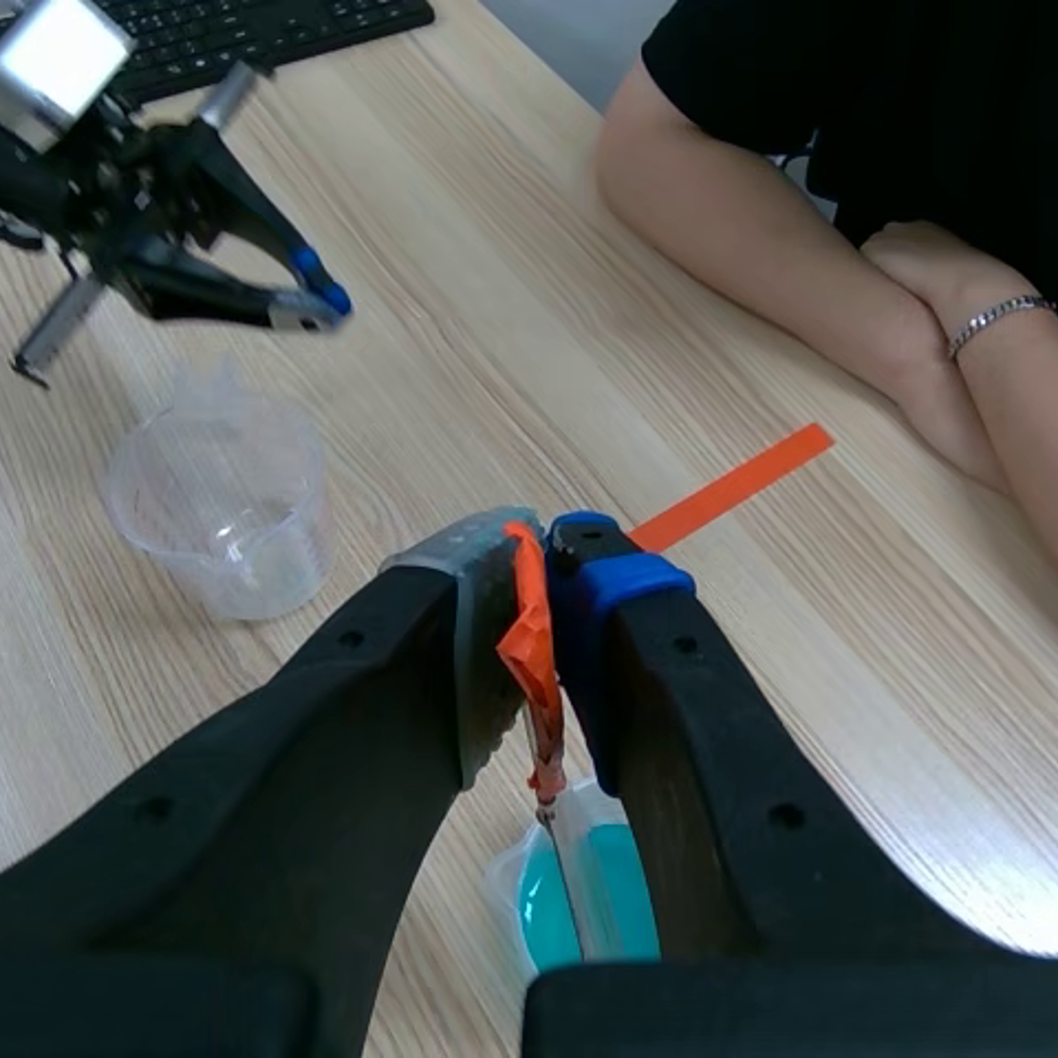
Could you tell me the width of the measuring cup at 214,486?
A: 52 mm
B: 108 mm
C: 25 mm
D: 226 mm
B
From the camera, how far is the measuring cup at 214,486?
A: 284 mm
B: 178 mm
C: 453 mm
C
